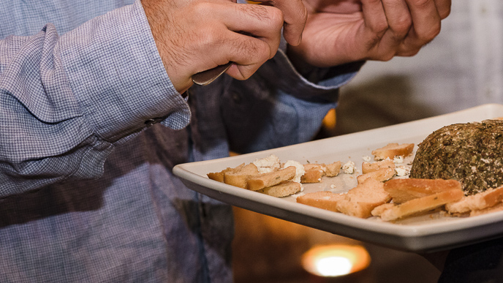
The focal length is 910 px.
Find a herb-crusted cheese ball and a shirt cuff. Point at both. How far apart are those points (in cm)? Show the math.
Herb-crusted cheese ball: pixel (474, 154), depth ≈ 76.2 cm
Shirt cuff: pixel (121, 75), depth ≈ 71.0 cm
Gap in the image plane ≈ 29.2 cm
Depth gap = 76.2 − 71.0 = 5.2 cm
Total distance = √(gap in the image plane² + depth gap²) = √(29.2² + 5.2²) = 29.7 cm
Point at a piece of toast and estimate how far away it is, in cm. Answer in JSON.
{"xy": [420, 205], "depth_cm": 67.7}
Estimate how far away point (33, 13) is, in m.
0.833
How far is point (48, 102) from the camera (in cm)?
71.2
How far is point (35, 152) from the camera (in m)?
0.716
